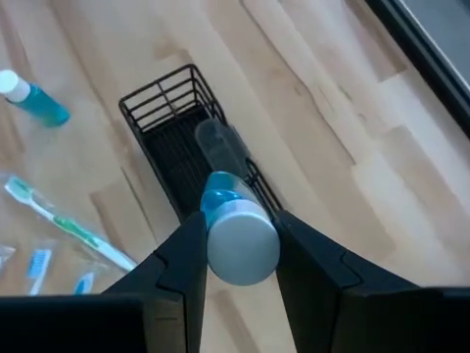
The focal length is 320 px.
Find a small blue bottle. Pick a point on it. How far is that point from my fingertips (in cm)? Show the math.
Where the fingertips would meet: pixel (245, 228), depth ≈ 10.9 cm
Small blue bottle: pixel (22, 92), depth ≈ 29.8 cm
Forward = object depth − fingertip depth = 29.8 − 10.9 = 18.9 cm
Right of the fingertips ≈ -19.1 cm
Down from the fingertips ≈ -9.4 cm
Straight-line distance = √(forward² + right² + down²) = √(18.9² + (-19.1)² + (-9.4)²) = 28.5 cm
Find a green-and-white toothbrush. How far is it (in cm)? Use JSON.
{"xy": [19, 189], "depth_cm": 35.1}
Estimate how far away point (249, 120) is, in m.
0.382
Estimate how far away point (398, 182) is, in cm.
37.7
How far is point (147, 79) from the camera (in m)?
0.387
